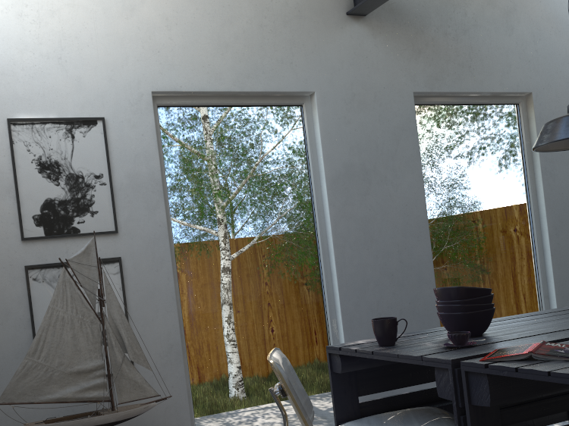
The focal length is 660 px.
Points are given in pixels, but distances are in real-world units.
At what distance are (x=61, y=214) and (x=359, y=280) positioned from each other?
1740mm

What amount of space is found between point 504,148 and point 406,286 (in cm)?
127

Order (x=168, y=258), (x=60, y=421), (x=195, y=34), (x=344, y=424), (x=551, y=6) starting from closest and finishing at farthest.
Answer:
(x=60, y=421), (x=344, y=424), (x=168, y=258), (x=195, y=34), (x=551, y=6)

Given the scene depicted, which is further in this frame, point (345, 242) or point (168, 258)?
point (345, 242)

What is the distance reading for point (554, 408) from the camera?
7.69 ft

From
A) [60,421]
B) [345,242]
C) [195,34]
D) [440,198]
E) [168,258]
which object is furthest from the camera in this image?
[440,198]

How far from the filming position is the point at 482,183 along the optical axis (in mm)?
4536

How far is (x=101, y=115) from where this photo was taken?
3301mm

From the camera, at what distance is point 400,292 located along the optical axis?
403 centimetres

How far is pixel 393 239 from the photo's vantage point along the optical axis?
406 cm

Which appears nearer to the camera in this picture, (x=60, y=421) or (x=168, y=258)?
(x=60, y=421)

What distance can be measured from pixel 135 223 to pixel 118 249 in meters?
0.16

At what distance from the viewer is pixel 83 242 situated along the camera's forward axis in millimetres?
3169

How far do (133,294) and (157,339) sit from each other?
26 centimetres

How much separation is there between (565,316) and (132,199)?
2.11 metres

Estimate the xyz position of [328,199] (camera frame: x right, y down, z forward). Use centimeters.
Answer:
(25, -7, 388)

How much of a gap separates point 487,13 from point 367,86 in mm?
1110

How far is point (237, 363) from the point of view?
3.57m

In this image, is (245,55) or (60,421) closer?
(60,421)

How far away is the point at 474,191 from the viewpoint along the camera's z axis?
450 cm

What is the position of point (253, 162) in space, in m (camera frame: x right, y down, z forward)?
(-0.18, -0.28, 3.78)

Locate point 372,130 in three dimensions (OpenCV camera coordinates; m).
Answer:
(0.51, -0.48, 4.08)

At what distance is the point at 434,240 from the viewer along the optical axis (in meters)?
4.30
